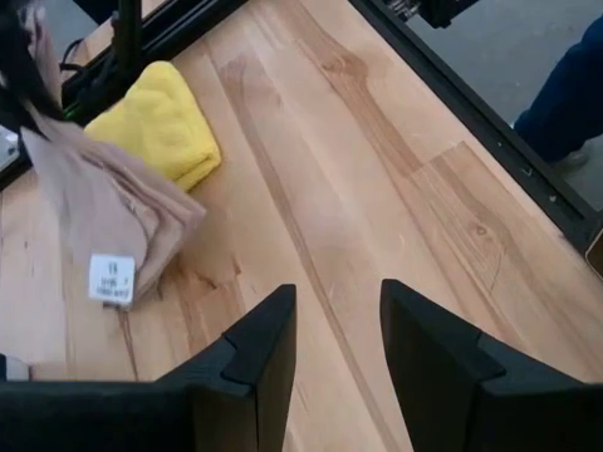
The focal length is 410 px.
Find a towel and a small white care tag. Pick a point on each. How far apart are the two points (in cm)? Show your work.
Towel: pixel (155, 124), depth ~ 38.3 cm
Small white care tag: pixel (112, 269), depth ~ 31.6 cm
Difference in the image plane ~ 13.0 cm
Depth difference = 38.3 - 31.6 = 6.7 cm
Total distance = sqrt(difference in the image plane**2 + depth difference**2) = sqrt(13.0**2 + 6.7**2) = 14.6 cm
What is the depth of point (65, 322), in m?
0.36
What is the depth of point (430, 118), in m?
0.28
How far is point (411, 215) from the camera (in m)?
0.26
